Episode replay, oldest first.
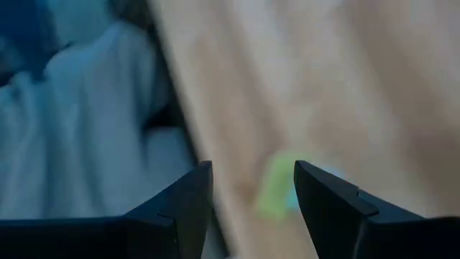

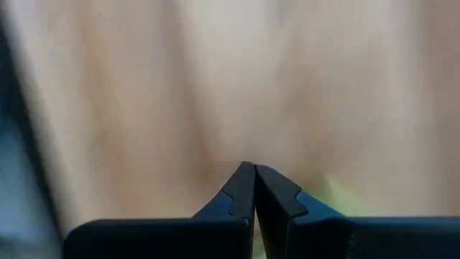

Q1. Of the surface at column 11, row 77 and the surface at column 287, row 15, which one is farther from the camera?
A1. The surface at column 11, row 77.

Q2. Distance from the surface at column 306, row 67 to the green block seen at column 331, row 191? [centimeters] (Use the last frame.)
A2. 5.4 centimeters.

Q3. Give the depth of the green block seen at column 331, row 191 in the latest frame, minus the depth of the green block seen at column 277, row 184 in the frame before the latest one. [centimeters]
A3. -13.4 centimeters.

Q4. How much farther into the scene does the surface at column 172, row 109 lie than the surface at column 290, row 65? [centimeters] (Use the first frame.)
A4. 6.1 centimeters.

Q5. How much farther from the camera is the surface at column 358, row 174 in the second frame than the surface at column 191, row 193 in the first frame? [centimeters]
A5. 2.7 centimeters.

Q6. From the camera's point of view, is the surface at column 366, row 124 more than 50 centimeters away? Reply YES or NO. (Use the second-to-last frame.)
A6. NO.

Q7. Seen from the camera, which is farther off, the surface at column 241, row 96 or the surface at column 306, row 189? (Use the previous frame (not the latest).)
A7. The surface at column 241, row 96.

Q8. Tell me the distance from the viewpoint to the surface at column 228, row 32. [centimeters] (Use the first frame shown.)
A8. 26.2 centimeters.

